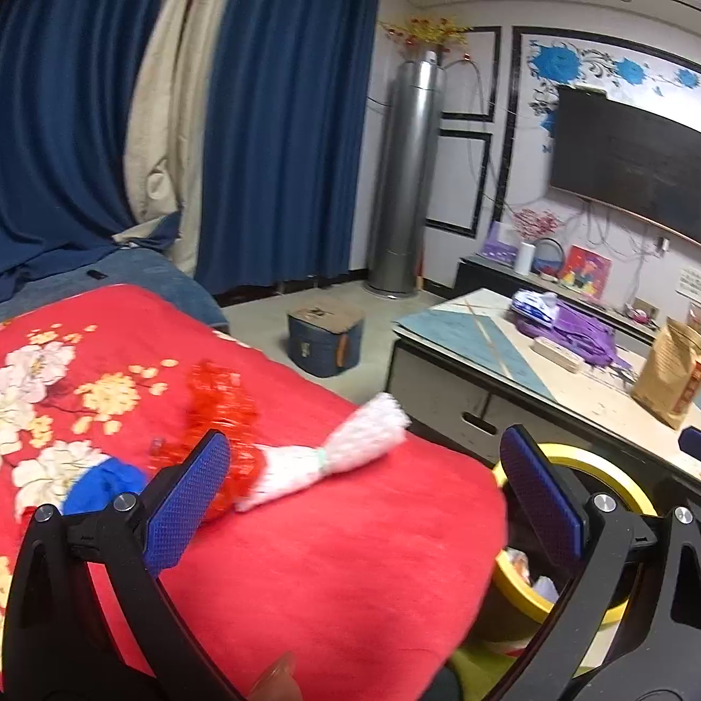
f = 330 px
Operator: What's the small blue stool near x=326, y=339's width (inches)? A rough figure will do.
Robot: 13
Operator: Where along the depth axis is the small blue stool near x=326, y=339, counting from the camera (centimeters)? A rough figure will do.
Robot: 131
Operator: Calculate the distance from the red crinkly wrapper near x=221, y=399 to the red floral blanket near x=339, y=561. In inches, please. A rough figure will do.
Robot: 6
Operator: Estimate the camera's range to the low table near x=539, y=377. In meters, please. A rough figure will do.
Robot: 0.73
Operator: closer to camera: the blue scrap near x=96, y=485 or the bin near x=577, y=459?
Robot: blue scrap
